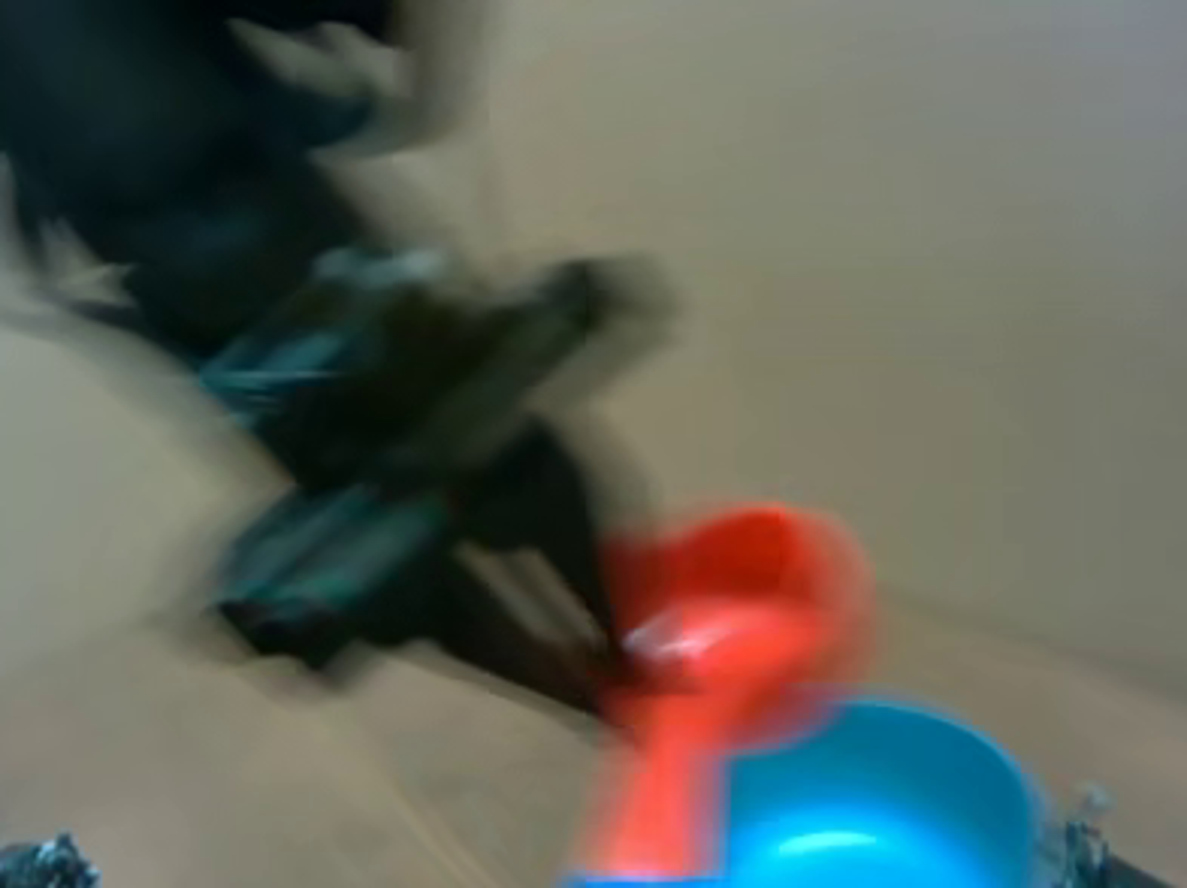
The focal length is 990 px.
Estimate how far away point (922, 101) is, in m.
0.546
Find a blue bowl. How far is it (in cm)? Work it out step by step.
Location: (883, 814)
Edge pixels: (727, 840), (1030, 870)
Apparent size = sqrt((1030 - 727)**2 + (870 - 840)**2) = 304 px
Actual size ~ 13.8 cm
Distance from the camera = focal length * actual size / apparent size = 990 * 13.8 / 304 = 44.9 cm
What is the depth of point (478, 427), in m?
0.175
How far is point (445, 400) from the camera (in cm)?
17.3
